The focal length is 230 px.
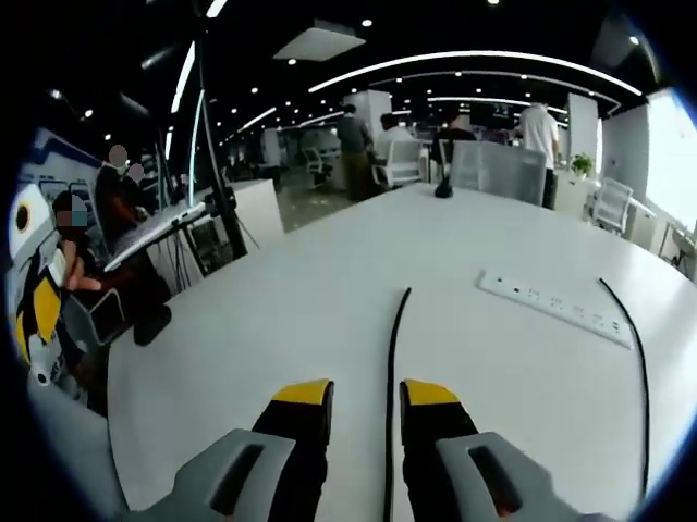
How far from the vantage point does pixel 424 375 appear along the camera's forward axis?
20.8cm

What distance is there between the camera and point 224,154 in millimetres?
3834

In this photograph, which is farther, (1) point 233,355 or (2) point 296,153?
(2) point 296,153

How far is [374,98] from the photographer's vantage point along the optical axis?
159.92 inches

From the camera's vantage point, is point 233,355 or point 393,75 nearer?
point 233,355

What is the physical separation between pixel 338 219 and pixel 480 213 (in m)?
0.407

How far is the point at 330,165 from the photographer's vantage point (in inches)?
161.65

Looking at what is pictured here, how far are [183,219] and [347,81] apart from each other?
17.739 feet

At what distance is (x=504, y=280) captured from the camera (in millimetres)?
318

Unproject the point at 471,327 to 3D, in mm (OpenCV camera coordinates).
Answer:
(136, 69, 251)

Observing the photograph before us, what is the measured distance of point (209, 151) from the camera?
407 millimetres

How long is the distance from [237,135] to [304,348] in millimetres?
5378

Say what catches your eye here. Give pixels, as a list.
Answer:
- cable (392,338)

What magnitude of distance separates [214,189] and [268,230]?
4.564 feet

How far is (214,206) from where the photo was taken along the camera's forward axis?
421 mm

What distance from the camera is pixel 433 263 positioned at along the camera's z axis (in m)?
0.380

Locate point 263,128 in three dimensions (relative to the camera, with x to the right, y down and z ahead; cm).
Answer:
(-213.4, -317.9, 411.3)

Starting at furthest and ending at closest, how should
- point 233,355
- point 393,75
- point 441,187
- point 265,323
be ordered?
point 393,75 → point 441,187 → point 265,323 → point 233,355
